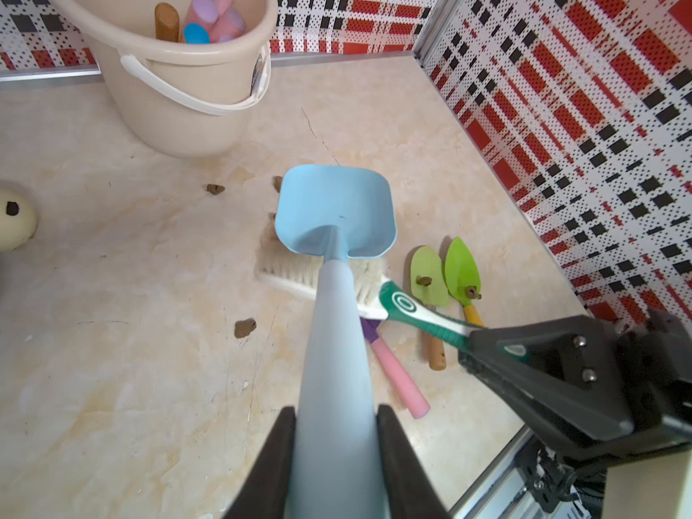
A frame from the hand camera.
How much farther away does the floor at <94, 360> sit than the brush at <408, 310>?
Approx. 10.9 centimetres.
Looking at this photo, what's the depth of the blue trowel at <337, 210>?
Approx. 17.4 centimetres.
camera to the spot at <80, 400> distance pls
Approx. 28.4 centimetres.
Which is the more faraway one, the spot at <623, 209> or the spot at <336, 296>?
The spot at <623, 209>.
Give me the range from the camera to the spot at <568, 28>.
Approx. 53.6 centimetres.
